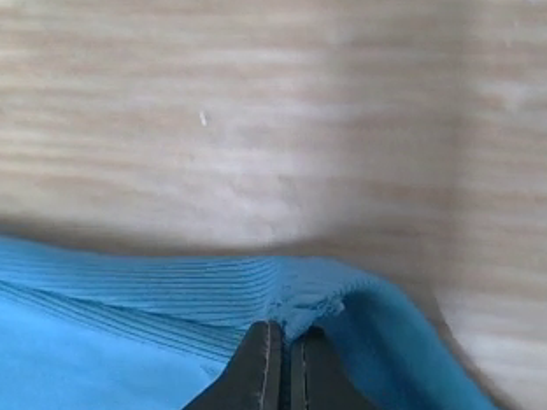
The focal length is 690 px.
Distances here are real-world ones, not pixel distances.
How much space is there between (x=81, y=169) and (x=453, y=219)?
0.313ft

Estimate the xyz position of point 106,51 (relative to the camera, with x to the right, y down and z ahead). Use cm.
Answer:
(-4.0, -3.6, 16.8)

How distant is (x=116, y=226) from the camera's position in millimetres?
183

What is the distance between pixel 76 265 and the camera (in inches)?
7.43

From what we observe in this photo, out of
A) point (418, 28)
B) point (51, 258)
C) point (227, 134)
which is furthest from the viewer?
point (51, 258)

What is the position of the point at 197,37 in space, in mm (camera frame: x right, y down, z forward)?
(-17, -38, 159)

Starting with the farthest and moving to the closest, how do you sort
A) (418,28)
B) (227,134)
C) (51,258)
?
(51,258), (227,134), (418,28)

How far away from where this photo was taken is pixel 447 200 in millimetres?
150

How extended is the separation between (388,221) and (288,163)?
27 mm

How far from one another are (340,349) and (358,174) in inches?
1.65

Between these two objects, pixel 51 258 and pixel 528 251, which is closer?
pixel 528 251

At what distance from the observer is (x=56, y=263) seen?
0.191m

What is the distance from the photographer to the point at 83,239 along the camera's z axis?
7.43 inches

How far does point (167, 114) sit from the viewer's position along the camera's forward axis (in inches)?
6.59

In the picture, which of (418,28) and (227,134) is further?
(227,134)

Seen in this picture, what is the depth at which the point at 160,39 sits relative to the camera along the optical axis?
0.532 ft

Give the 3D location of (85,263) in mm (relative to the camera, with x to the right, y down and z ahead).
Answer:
(-51, 16, 188)

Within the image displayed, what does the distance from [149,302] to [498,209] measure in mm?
92

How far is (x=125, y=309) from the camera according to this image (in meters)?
0.189

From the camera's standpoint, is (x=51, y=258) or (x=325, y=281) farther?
(x=51, y=258)

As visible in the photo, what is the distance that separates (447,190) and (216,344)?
0.235 ft

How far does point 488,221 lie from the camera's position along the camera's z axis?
0.485 feet

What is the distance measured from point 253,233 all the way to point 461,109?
5.8cm
